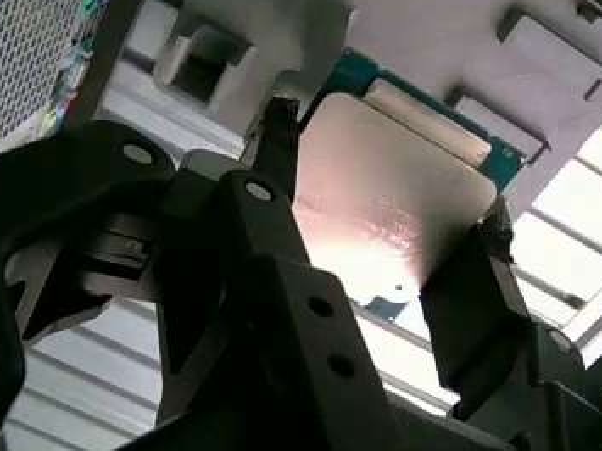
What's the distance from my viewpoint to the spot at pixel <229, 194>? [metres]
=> From where the picture was taken, the spot at pixel <229, 194> is about 0.106 m away.
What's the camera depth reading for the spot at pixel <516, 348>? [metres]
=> The spot at pixel <516, 348> sits 0.120 m from the camera.
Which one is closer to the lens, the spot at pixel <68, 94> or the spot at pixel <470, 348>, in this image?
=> Of the spot at pixel <68, 94> and the spot at pixel <470, 348>, the shallower in depth is the spot at pixel <470, 348>.
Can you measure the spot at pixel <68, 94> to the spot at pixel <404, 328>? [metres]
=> distance from the spot at pixel <68, 94> to the spot at pixel <404, 328> is roughly 0.249 m
